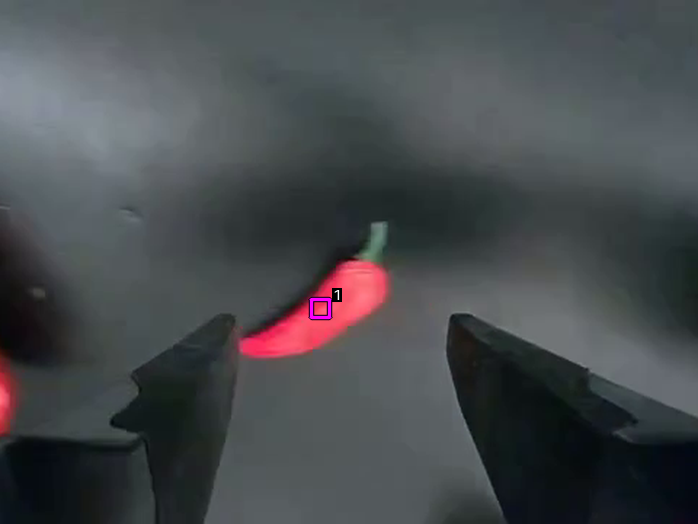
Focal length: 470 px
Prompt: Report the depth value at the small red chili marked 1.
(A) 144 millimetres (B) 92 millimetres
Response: (A) 144 millimetres

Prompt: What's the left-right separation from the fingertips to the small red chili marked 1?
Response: 8 millimetres left

